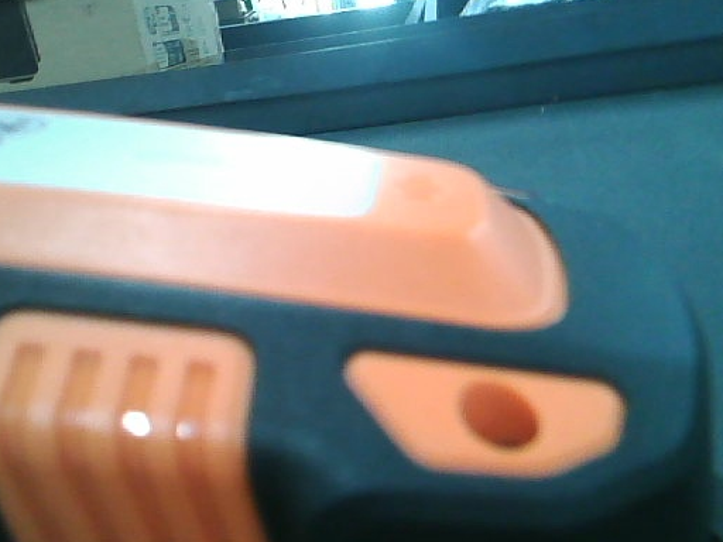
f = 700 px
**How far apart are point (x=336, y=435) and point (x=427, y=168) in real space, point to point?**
Roughly 3.7 cm.

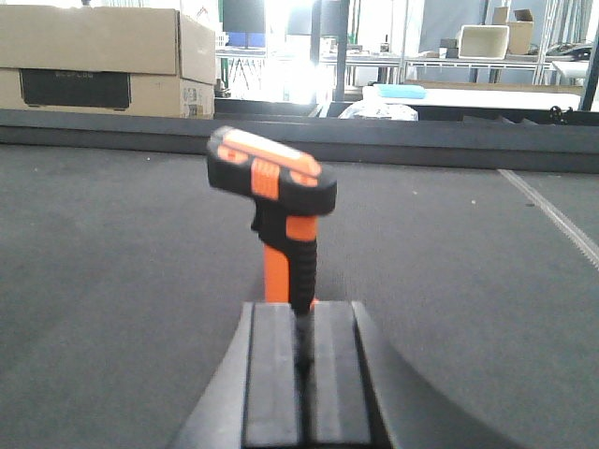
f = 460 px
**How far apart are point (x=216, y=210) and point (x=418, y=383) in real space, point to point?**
Roughly 64.8 cm.

